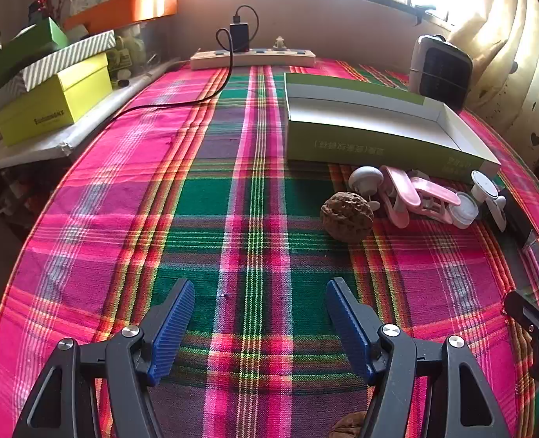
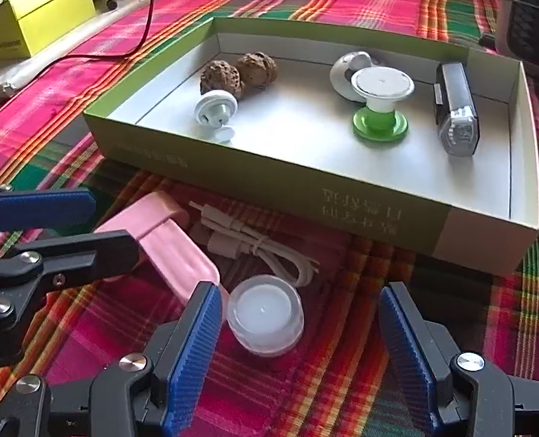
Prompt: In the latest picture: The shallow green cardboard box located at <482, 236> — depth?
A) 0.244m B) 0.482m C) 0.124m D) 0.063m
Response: C

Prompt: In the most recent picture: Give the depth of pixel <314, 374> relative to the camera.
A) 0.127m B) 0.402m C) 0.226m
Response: A

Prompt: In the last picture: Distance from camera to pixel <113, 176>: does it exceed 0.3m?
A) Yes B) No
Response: B

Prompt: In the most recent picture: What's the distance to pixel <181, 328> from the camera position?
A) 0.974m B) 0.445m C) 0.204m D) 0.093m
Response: D

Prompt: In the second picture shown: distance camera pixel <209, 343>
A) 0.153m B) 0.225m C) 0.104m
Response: C

